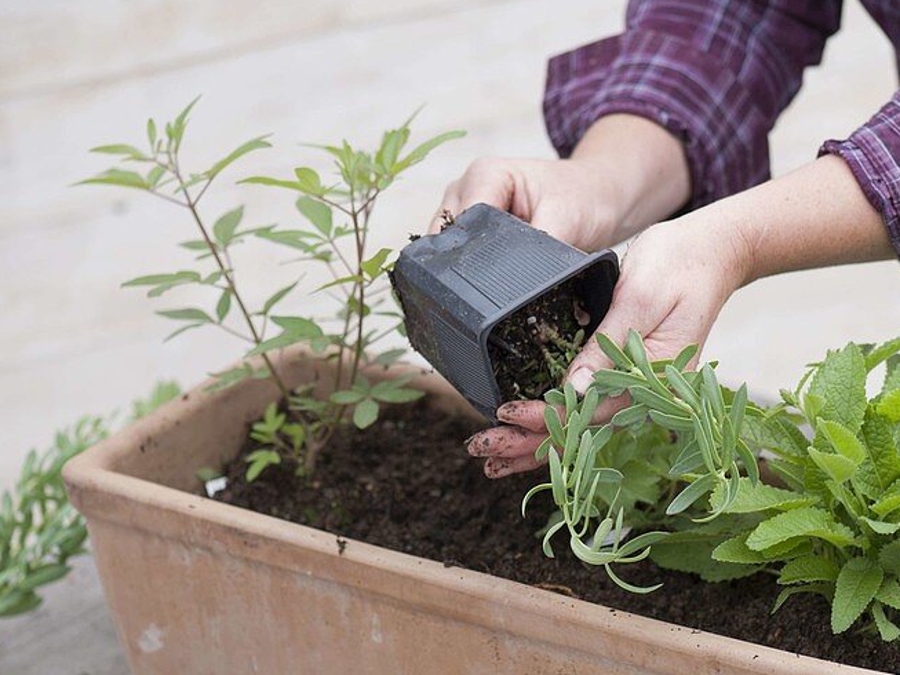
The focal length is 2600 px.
Query: I'm wondering how far the black plastic pot at column 489, row 291 is from the rim of terracotta planter at column 579, row 619. Report lengths in cm. No need to be exact.
Result: 15 centimeters
Query: Could you estimate how far the black plastic pot is from the camera? Report lengths in cm. No need to be exact.
Result: 117 centimeters
Query: Camera distance of the rim of terracotta planter? Report lengths in cm. No need to be exact.
Result: 116 centimeters
